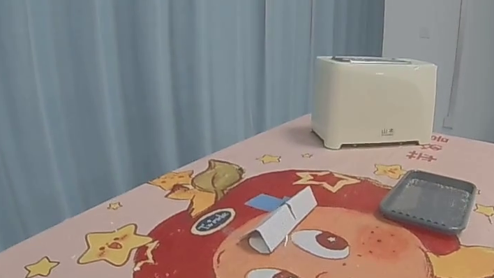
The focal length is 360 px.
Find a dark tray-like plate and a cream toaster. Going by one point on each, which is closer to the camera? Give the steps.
Dark tray-like plate: at (429, 200), depth: about 47.0 cm
Cream toaster: at (376, 101), depth: about 63.7 cm
Compare the depths: 47.0 < 63.7
Closer to the camera: dark tray-like plate
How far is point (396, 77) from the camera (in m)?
0.630
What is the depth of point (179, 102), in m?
1.192
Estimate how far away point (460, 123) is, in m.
2.813
